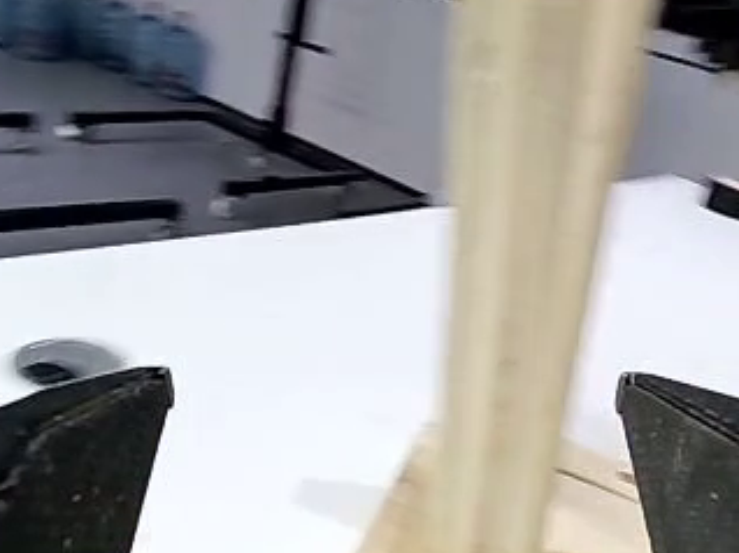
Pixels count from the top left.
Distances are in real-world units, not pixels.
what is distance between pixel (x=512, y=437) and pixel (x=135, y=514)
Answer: 0.136 metres
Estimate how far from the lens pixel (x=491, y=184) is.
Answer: 0.173 metres
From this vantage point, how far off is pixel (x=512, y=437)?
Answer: 0.204 metres
